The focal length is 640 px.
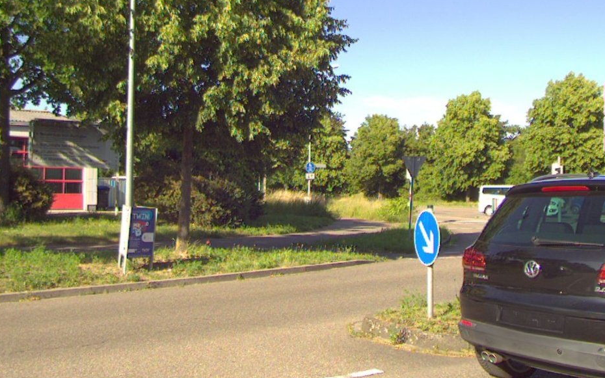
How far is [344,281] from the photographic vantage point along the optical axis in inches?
444

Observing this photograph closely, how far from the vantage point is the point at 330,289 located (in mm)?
10291

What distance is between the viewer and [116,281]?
10465 mm

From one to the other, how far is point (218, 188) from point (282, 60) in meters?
10.4

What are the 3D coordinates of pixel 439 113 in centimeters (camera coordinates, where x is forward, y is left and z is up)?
(7463, -1544, 829)

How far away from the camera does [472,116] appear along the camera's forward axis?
71.4m

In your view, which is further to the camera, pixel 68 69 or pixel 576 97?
pixel 576 97

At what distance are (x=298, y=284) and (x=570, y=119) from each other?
191ft

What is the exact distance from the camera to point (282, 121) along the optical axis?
44.9 ft

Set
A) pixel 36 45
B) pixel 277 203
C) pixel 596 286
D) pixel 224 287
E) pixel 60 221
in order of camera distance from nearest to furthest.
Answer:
pixel 596 286
pixel 224 287
pixel 36 45
pixel 60 221
pixel 277 203

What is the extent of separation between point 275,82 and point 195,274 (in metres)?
5.07

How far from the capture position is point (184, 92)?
45.1ft

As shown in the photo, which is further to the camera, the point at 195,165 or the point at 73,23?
the point at 195,165

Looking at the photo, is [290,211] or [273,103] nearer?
[273,103]

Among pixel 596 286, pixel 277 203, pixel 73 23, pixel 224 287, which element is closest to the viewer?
pixel 596 286

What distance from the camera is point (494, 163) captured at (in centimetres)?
6968

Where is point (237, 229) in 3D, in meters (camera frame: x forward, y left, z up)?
(21.48, 2.22, -1.32)

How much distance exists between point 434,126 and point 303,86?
6127cm

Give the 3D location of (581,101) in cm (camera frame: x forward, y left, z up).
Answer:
(6201, -2580, 786)

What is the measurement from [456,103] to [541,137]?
1277cm

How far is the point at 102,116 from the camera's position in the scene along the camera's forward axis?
13.9 m

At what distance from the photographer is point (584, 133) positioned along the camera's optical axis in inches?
2473

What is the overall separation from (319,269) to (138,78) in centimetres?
508
